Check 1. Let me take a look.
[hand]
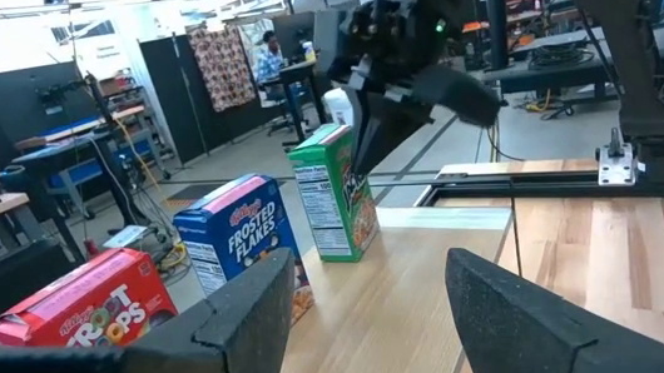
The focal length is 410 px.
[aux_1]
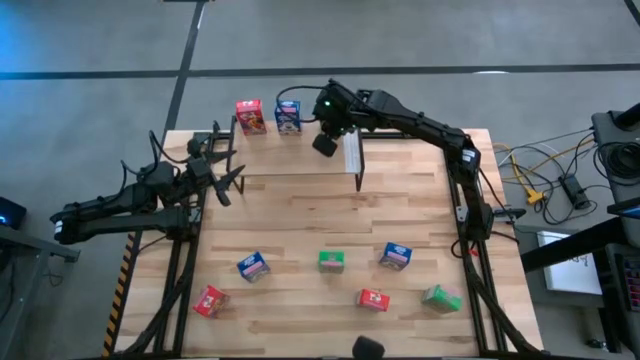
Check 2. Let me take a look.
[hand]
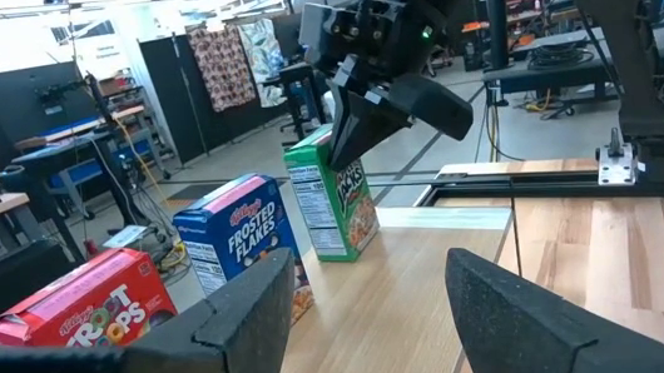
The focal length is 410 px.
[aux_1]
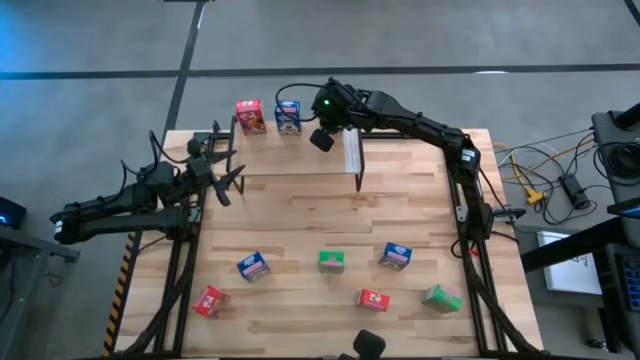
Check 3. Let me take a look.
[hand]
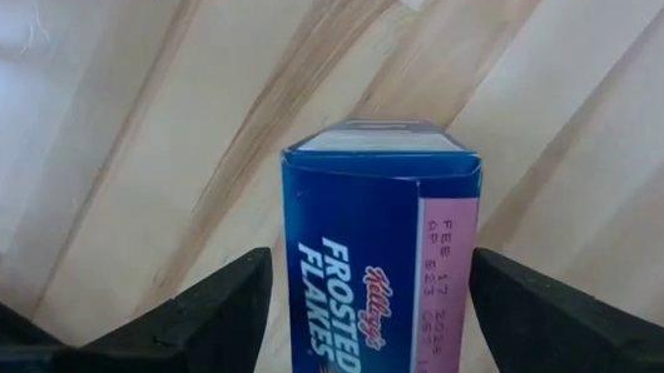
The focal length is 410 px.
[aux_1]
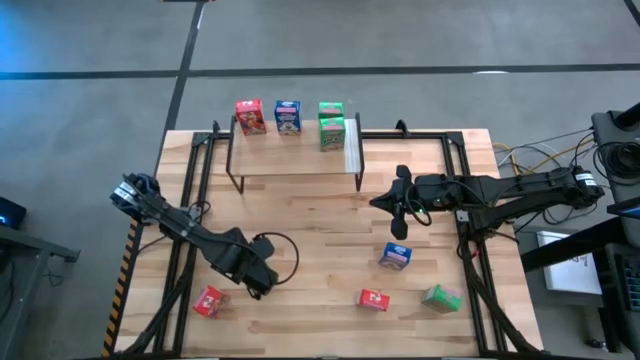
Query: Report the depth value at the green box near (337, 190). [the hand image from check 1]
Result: 37.7 cm.
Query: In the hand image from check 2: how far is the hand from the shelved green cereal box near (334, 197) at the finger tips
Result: 27.1 cm.
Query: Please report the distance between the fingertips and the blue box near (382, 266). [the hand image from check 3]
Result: 1.9 cm.
